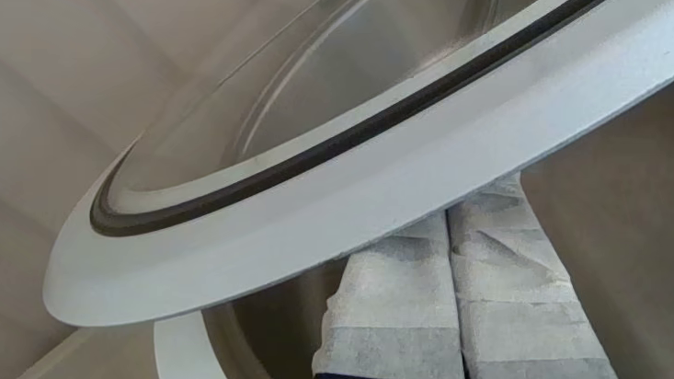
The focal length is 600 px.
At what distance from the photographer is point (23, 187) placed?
0.440 metres

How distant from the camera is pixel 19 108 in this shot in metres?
0.404

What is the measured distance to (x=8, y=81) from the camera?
38.9 centimetres

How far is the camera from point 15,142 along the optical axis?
41.8cm

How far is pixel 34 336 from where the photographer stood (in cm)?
52.0

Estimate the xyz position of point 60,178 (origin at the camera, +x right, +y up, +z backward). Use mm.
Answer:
(-199, 9, -448)

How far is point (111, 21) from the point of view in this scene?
39.0 cm

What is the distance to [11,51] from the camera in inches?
14.92

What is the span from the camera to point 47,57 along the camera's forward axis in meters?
0.390

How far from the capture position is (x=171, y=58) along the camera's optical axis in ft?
1.371
